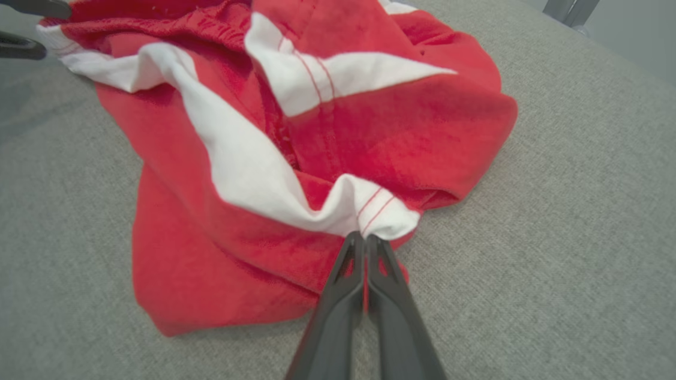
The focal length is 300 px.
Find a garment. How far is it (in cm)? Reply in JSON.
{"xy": [366, 77], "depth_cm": 10.1}
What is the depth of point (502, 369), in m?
0.117
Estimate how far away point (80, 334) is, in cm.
12.7
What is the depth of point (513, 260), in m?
0.136
